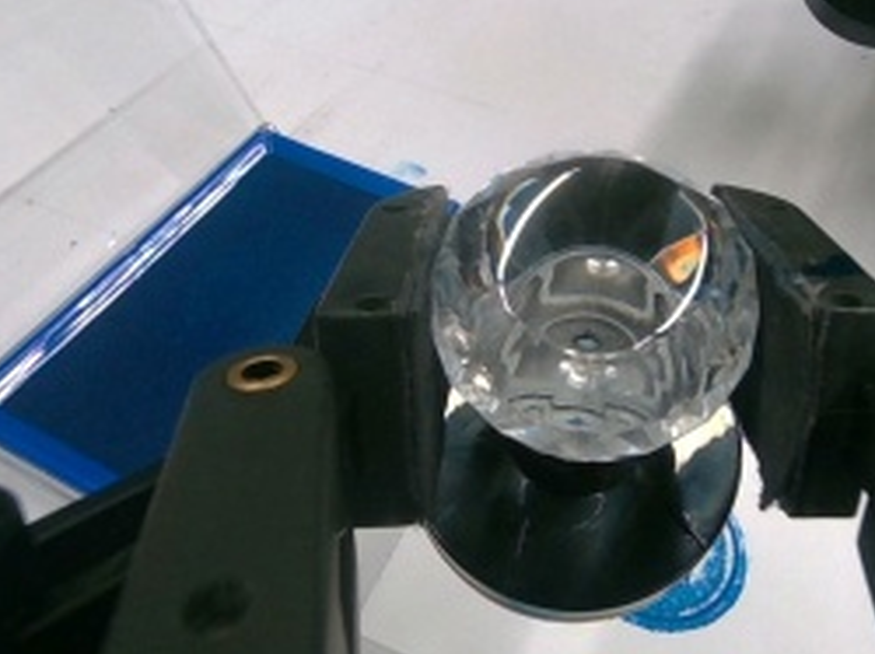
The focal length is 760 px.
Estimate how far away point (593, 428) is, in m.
0.088
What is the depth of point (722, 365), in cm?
8.9
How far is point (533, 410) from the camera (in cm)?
8.8
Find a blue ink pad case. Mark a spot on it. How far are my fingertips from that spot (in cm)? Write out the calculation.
Where the fingertips would meet: at (573, 268), depth ≈ 10.8 cm
Blue ink pad case: at (208, 292), depth ≈ 23.2 cm
Forward = object depth − fingertip depth = 23.2 − 10.8 = 12.4 cm
Right of the fingertips ≈ -10.6 cm
Down from the fingertips ≈ 0.2 cm
Total distance = √(forward² + right² + down²) = √(12.4² + (-10.6)² + 0.2²) = 16.3 cm
